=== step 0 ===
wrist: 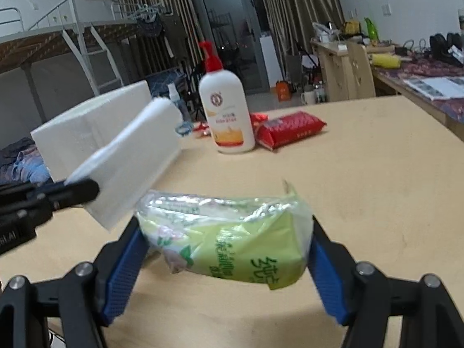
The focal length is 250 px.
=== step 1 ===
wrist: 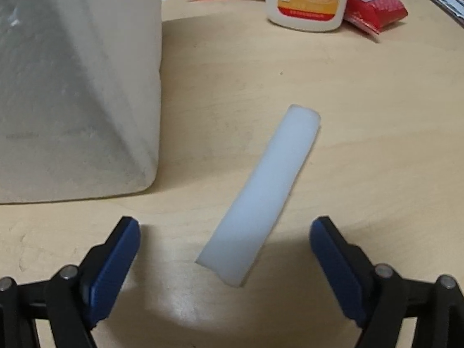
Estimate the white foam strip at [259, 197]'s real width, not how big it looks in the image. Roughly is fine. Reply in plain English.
My estimate is 2 cm.

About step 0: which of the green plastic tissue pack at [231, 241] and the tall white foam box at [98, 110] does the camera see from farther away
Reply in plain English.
The tall white foam box sits farther back.

